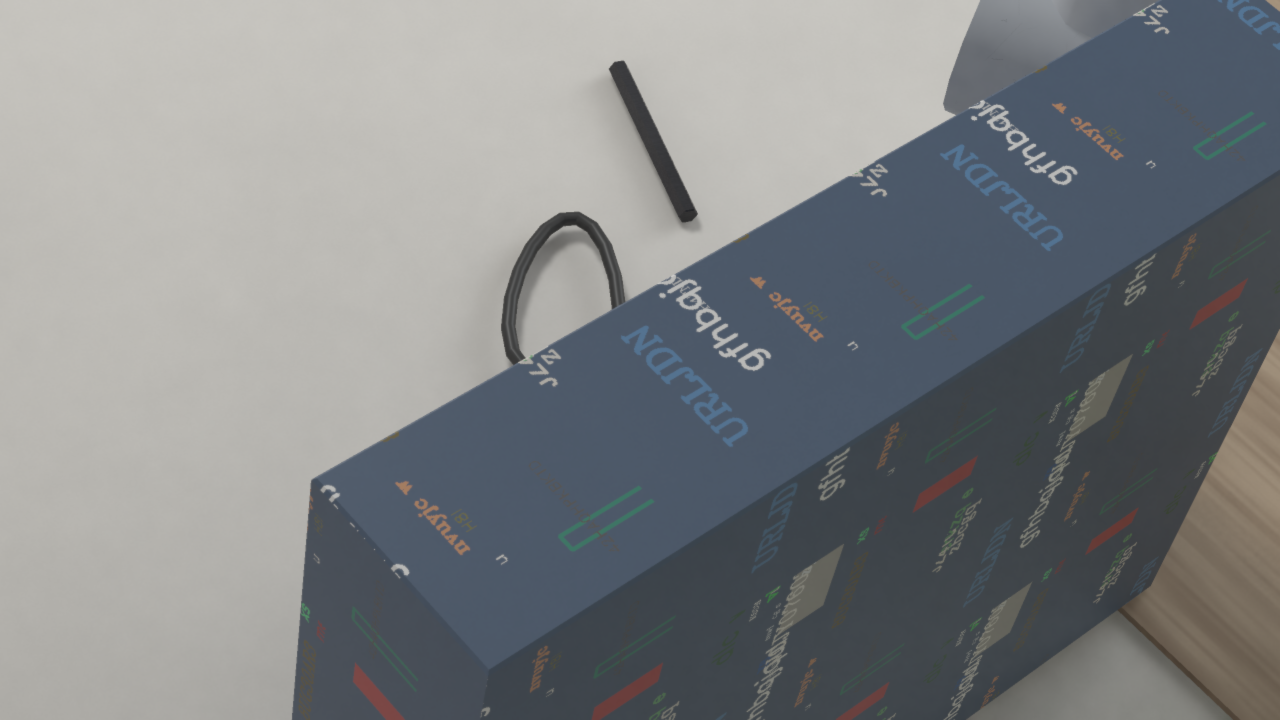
From this vantage point, how far off is pixel (780,331)? Round it.
0.59 metres.
Can you tell how far pixel (210,702) is from the camera? Round it.
0.76 metres.
What's the camera depth reading for pixel (485,455)? Round it.
0.56 metres.
Less than 0.5 metres from the camera: is that where pixel (1252,426) is? (Y/N)
N.
Which is at less depth: pixel (915,123) or pixel (442,446)?
Pixel (442,446).
